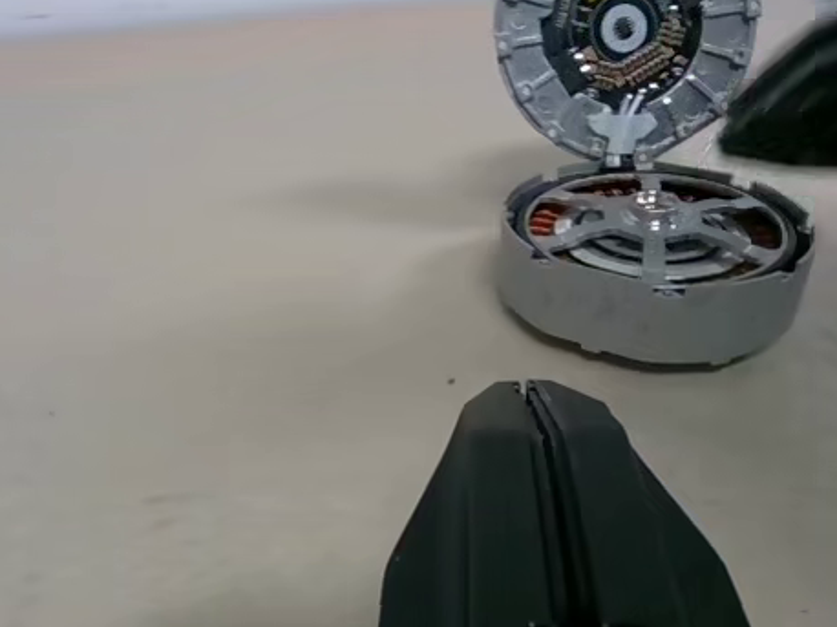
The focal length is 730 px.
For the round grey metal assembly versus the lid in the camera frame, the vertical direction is down.
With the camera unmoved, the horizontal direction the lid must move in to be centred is left.
